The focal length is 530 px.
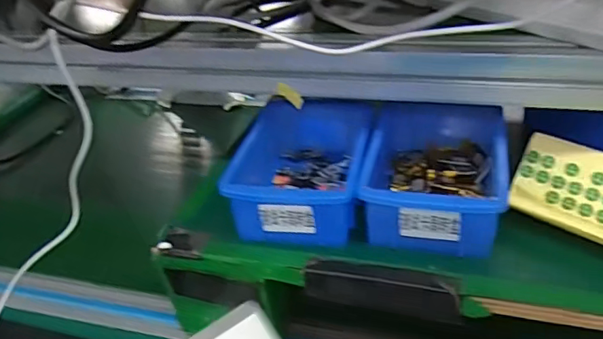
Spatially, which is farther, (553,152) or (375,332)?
(375,332)

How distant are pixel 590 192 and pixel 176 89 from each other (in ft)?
2.16

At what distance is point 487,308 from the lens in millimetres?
341

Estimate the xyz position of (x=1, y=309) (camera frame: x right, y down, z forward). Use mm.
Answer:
(-268, 125, 470)

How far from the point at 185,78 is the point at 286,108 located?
1.386 feet

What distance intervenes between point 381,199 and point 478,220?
0.220ft

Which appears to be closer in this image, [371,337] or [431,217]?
[431,217]

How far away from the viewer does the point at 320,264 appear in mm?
369

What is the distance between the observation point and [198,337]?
307 mm

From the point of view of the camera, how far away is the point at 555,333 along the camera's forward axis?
1.401ft

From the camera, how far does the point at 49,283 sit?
24.31 inches

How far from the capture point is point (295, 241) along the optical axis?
1.282 ft

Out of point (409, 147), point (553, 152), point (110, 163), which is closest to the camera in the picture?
point (553, 152)

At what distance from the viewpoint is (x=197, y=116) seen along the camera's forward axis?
90.4cm

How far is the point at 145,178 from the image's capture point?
1062 millimetres

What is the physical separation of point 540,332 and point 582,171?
14.3 centimetres

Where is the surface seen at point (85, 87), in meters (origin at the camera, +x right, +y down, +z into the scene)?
(-0.363, -0.139, 0.885)

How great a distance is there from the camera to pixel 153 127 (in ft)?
3.40

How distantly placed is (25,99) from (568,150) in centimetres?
86.0

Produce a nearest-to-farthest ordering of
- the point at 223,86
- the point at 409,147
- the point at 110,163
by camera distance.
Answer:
the point at 409,147 → the point at 223,86 → the point at 110,163

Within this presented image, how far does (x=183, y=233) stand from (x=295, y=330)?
0.454 ft

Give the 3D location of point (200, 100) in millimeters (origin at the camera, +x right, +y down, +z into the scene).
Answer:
(-170, -117, 885)

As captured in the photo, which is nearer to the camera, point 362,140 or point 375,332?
point 362,140
